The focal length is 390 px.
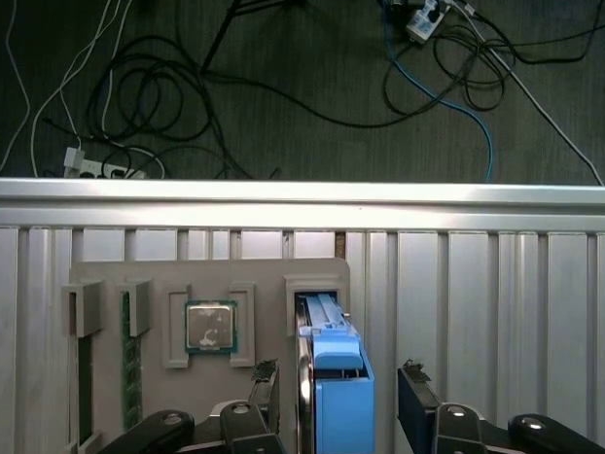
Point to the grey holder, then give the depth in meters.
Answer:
[257, 283], 0.282 meters

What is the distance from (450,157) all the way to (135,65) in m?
0.97

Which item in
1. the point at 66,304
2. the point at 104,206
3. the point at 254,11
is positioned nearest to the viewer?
the point at 66,304

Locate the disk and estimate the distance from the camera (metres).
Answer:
(336, 405), 0.132 metres

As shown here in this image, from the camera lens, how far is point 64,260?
0.29m

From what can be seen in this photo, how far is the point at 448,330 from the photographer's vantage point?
29.2 cm

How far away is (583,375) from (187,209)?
0.33 m

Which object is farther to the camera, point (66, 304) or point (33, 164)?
point (33, 164)

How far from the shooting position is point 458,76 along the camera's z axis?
1142mm

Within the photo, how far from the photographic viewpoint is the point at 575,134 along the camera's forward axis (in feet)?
3.77

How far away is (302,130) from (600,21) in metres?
0.96

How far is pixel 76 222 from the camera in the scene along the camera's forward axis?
0.29m

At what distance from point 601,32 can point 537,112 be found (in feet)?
1.02

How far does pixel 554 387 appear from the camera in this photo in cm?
29.3

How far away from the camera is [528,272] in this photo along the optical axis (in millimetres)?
296

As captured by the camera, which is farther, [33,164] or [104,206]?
[33,164]

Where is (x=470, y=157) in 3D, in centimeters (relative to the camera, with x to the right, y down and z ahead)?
(49.9, -20.8, 113.8)

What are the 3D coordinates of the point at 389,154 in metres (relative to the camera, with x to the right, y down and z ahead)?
(0.256, -0.215, 1.132)

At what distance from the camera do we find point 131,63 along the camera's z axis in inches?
44.53
